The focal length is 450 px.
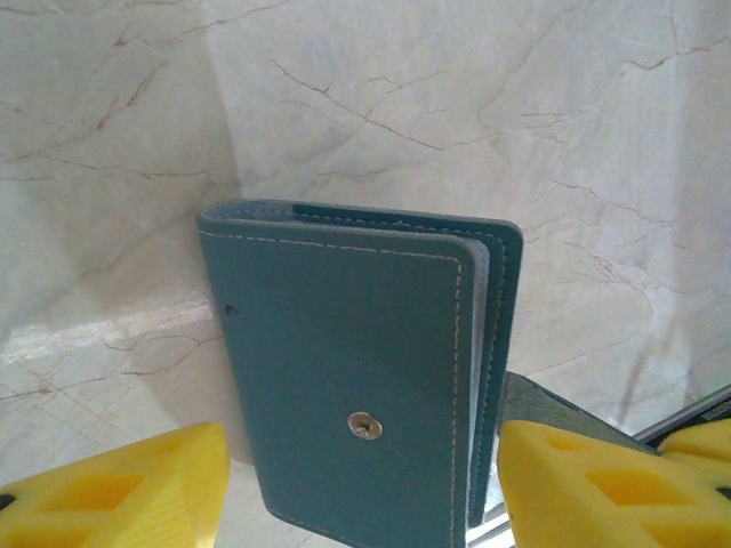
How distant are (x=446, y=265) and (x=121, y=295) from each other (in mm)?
86

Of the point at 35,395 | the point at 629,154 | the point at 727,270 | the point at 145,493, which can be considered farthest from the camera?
the point at 727,270

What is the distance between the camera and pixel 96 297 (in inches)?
4.51

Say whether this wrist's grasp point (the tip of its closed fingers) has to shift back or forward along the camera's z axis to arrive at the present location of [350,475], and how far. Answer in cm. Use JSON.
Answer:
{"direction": "forward", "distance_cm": 3.1}

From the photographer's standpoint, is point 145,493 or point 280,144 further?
point 280,144

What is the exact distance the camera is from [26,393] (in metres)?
0.12

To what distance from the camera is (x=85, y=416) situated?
0.12 metres

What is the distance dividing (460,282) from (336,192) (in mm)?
62

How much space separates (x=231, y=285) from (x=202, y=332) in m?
0.03

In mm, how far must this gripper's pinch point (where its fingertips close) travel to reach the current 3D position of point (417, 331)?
26

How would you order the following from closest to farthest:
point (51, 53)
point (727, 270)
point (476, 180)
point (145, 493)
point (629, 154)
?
point (145, 493)
point (51, 53)
point (476, 180)
point (629, 154)
point (727, 270)

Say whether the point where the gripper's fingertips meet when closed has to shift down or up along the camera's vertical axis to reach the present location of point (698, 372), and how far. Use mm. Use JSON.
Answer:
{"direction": "down", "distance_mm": 37}

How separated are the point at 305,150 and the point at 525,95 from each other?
0.08 metres

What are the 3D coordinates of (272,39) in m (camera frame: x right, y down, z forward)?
(-0.022, -0.059, 0.111)

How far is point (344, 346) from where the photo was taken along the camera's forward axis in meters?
0.10

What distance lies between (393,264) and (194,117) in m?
0.06

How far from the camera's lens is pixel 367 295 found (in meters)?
0.09

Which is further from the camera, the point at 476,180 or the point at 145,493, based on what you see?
the point at 476,180

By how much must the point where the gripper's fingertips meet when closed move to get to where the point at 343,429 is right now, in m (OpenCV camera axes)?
(-0.005, 0.005, 0.024)

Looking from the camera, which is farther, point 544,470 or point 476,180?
point 476,180

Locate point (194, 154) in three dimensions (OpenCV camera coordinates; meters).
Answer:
(-0.042, -0.031, 0.113)

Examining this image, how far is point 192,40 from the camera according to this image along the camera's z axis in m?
0.10

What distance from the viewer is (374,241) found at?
8.9 cm

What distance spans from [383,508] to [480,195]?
0.11m

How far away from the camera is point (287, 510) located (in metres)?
0.14

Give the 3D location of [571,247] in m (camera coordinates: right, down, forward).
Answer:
(0.095, -0.013, 0.200)

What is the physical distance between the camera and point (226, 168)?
0.12m
